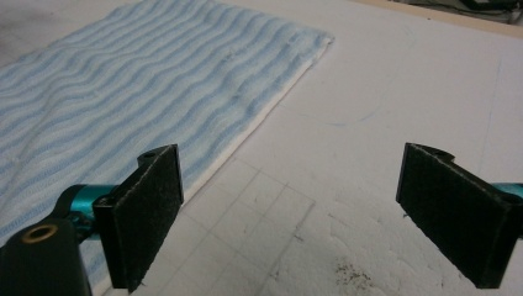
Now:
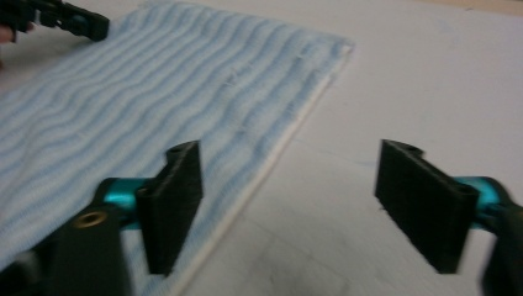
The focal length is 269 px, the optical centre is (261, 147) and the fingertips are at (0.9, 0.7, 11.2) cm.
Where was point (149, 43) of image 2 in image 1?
[157, 25]
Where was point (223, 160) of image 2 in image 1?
[220, 116]
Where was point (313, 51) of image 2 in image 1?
[300, 40]
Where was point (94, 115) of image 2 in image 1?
[107, 78]
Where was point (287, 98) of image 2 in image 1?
[276, 74]
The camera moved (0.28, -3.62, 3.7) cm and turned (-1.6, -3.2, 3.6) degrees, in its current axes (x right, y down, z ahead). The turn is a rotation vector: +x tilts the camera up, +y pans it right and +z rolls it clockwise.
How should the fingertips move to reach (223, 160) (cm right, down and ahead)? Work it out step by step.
Match in image 1: (220, 116)
Lens distortion: small
Corrected for the turn = (220, 116) rotated by (1.6, 3.2, -3.6) degrees = (233, 111)
Parallax in y = 111 - 160 = -49 px
Pixels from centre = 111 - 147 = -36 px
Depth = (focal length * move down - pixels from centre * move ahead) / parallax = (269 * (-3.62) - (-36) * 3.7) / (-49) = (-973.78 - (-133.2)) / (-49) = -840.58 / (-49) = 17.2 cm
Right of the camera = (x - centre x) * depth / focal length = (223 - 261) * 17.2 / 269 = -2.4 cm
Down from the camera = (y - centre y) * depth / focal length = (160 - 147) * 17.2 / 269 = 0.8 cm
From the fingertips = (right, down, depth) - fingertips = (-2.4, 0.8, 17.2) - (0.9, 0.7, 11.2) = (-3.3, 0.1, 6.0) cm
Would closing now pinch that exact spot? no
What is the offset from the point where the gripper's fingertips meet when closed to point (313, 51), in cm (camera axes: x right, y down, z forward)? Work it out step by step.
Match in image 1: (300, 40)
Lens distortion: small
Corrected for the turn = (300, 40) rotated by (1.6, 3.2, -3.6) degrees = (309, 27)
Parallax in y = 27 - 51 = -24 px
Pixels from centre = 27 - 147 = -120 px
Depth = (focal length * move down - pixels from centre * move ahead) / parallax = (269 * (-3.62) - (-120) * 3.7) / (-24) = (-973.78 - (-444)) / (-24) = -529.78 / (-24) = 22.1 cm
Right of the camera: about 4.4 cm
Down from the camera: about -8.0 cm
From the fingertips = (right, down, depth) - fingertips = (4.4, -8.0, 22.1) - (0.9, 0.7, 11.2) = (3.5, -8.7, 10.9) cm
Would closing now pinch that exact spot? no
